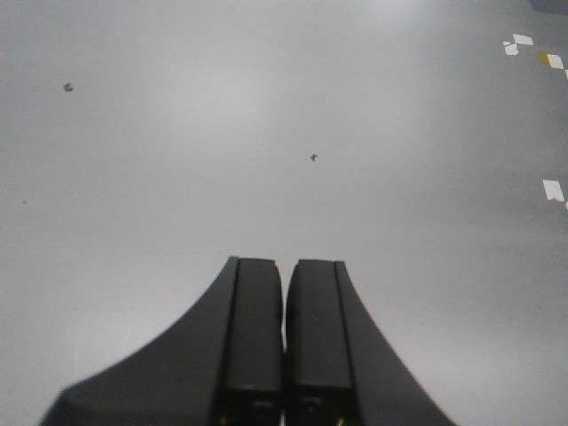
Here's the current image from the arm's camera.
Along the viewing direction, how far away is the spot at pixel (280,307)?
3.8 inches

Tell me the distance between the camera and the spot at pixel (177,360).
2.7 inches

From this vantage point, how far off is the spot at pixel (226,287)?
3.8 inches

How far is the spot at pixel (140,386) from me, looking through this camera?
2.4 inches

